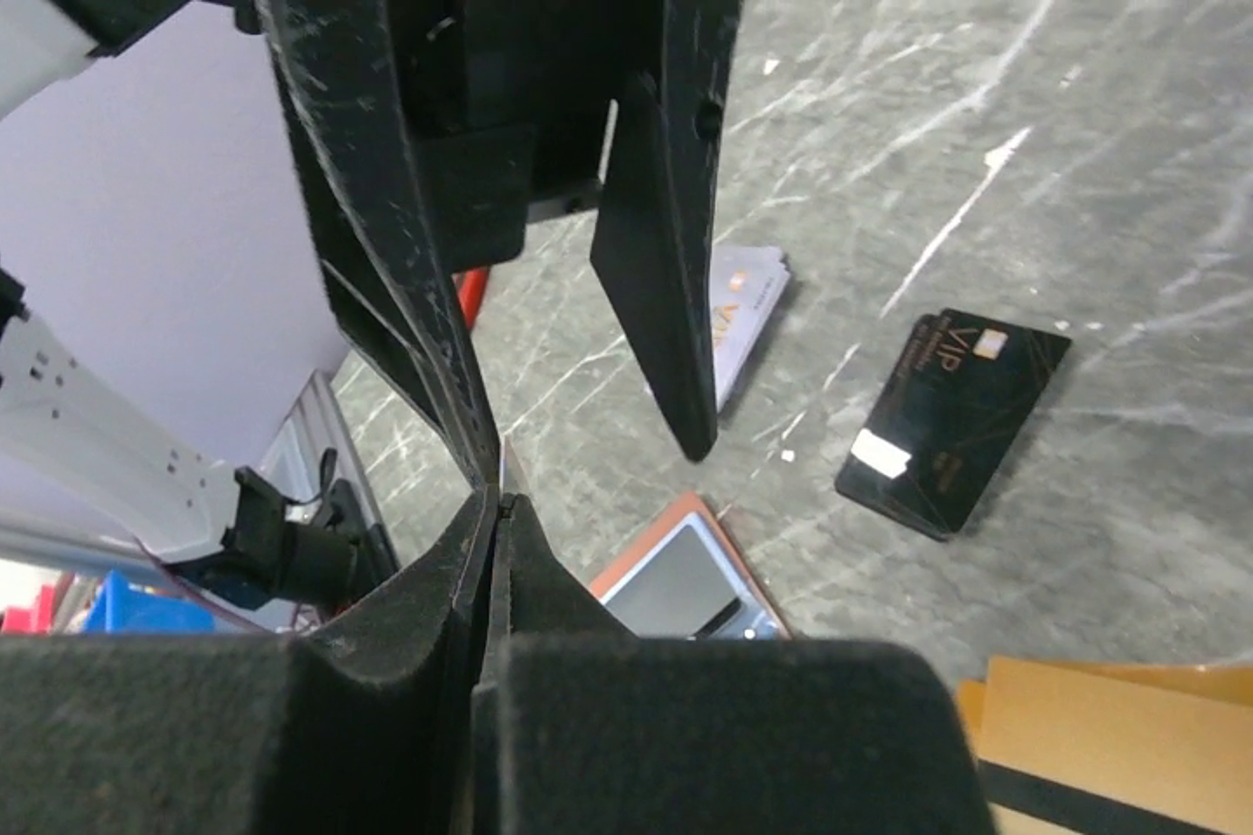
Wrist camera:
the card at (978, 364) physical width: 2.2 inches.
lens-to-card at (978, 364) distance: 11.9 inches.
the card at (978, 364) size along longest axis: 3.5 inches.
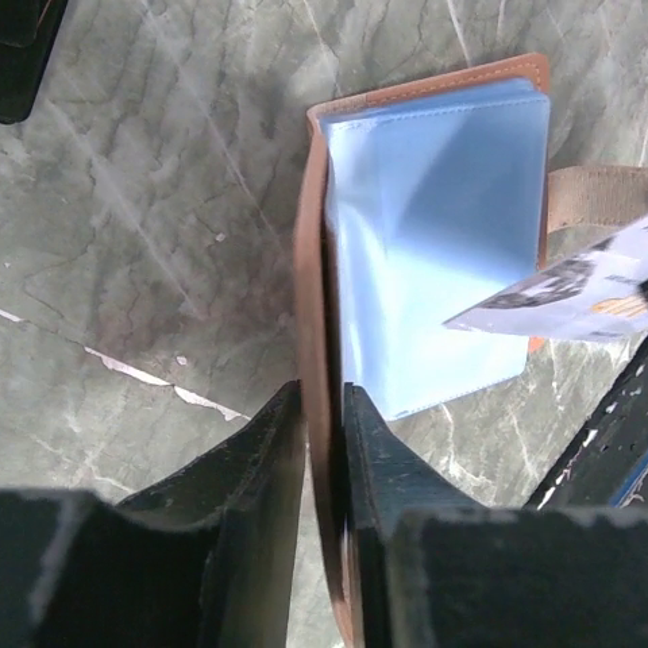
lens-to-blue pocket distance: 6.3 inches.
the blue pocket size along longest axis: 3.7 inches.
